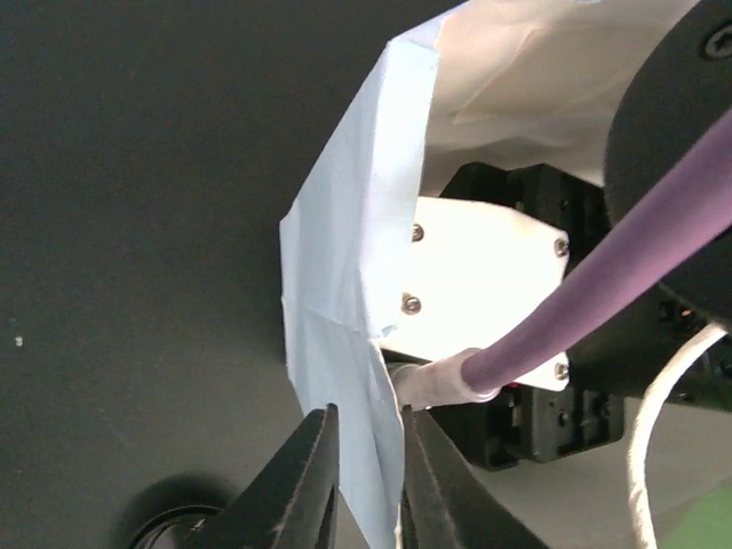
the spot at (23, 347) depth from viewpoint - 28.3 cm
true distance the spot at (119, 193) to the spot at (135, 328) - 9.5 cm
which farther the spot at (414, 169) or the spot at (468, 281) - the spot at (468, 281)
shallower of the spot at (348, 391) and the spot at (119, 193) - the spot at (348, 391)
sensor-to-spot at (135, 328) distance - 30.2 cm
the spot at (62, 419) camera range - 28.3 cm
